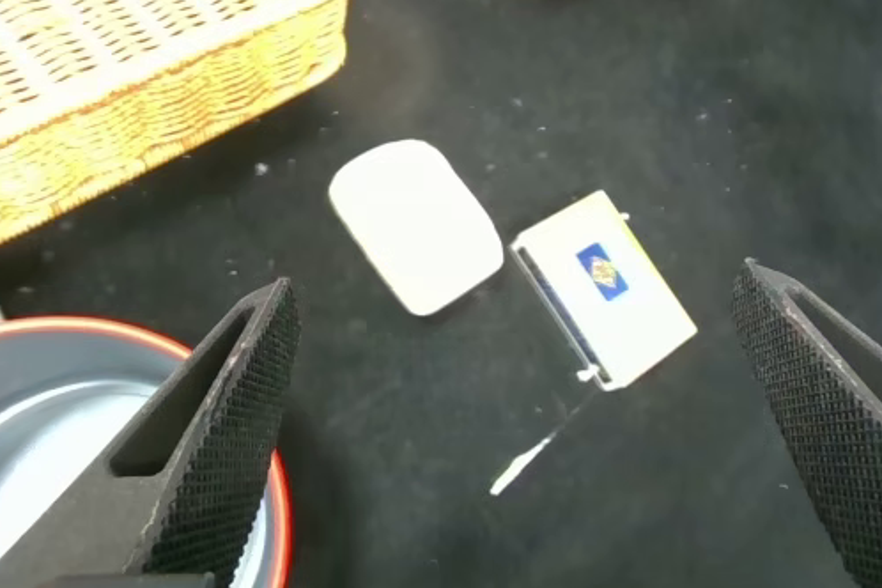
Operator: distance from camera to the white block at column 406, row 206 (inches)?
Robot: About 11 inches.
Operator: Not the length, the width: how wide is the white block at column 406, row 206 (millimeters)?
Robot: About 64 millimeters.
